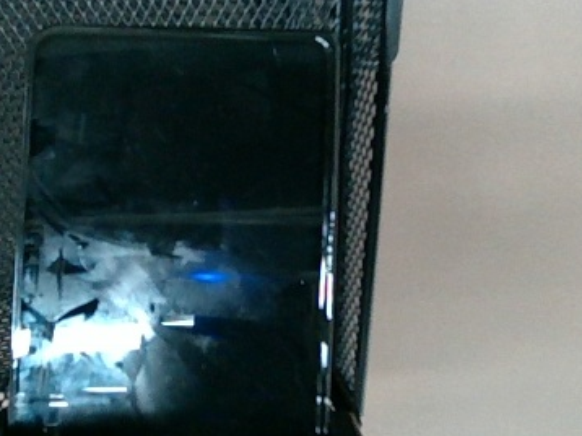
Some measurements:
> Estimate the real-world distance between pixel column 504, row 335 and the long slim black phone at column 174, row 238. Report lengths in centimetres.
31.3
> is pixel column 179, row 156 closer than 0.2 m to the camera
Yes.
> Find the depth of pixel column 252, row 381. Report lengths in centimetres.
13.8
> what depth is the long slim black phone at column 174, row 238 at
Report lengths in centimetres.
13.6
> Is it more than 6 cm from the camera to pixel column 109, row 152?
Yes.
